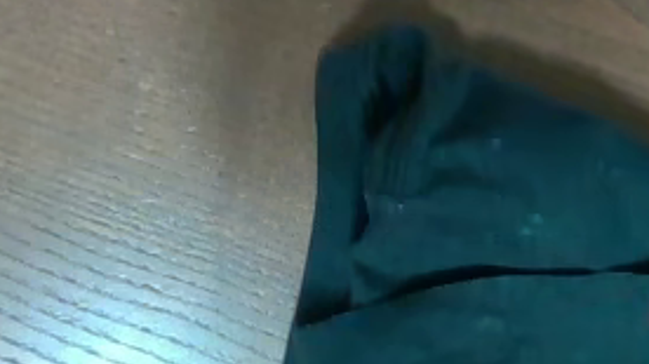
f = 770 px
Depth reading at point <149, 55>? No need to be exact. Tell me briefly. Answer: Point <149, 55> is at a depth of 25 centimetres.
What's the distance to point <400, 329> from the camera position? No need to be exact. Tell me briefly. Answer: Measured from the camera, point <400, 329> is 25 centimetres away.
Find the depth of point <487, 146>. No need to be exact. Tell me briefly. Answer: The estimated depth of point <487, 146> from the camera is 25 centimetres.
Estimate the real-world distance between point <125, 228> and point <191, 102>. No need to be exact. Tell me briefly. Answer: Point <191, 102> lies at a distance from point <125, 228> of about 5 centimetres.
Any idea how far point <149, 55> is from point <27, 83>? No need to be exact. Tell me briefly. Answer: A straight line from point <149, 55> to point <27, 83> would be 4 centimetres long.
